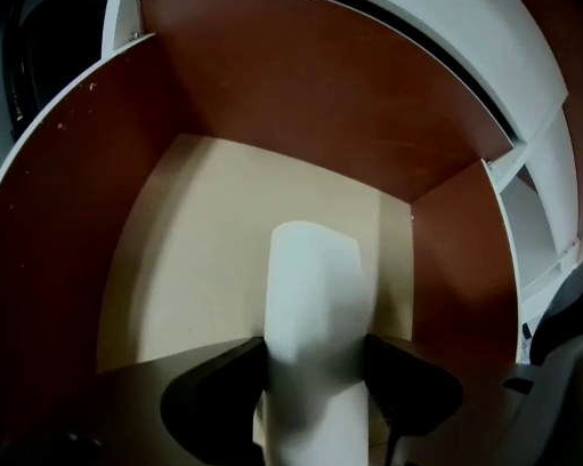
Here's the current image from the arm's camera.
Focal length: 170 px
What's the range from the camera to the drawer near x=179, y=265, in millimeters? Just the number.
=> 116
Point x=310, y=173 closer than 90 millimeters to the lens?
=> No
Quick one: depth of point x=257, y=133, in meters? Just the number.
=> 0.15
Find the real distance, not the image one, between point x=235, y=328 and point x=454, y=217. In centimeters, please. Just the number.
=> 21
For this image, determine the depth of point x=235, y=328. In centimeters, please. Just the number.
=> 11
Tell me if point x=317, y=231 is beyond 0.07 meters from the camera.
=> Yes
